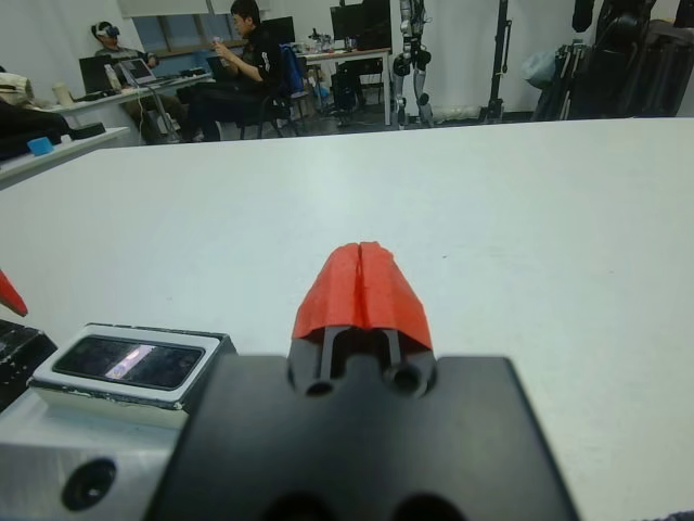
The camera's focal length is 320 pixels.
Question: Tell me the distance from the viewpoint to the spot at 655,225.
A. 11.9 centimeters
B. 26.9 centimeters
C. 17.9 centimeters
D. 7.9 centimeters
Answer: B

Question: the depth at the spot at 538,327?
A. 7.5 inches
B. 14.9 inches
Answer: A

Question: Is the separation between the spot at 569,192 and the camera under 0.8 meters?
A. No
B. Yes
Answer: B

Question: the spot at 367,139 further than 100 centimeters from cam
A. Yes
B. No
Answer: B

